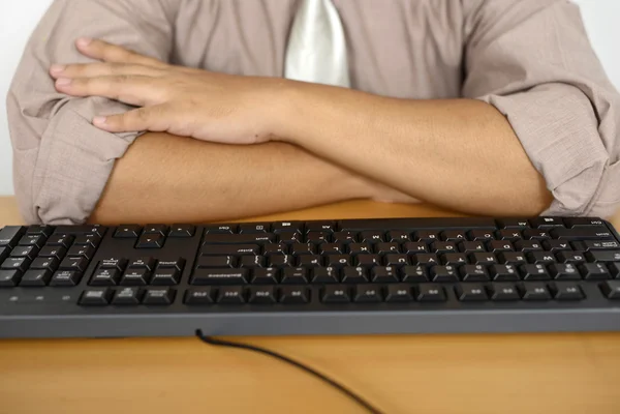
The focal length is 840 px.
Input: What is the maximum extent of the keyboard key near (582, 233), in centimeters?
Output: Estimated 4.2 centimeters.
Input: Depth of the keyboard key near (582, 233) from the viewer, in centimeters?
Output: I'd estimate 58.2 centimeters.
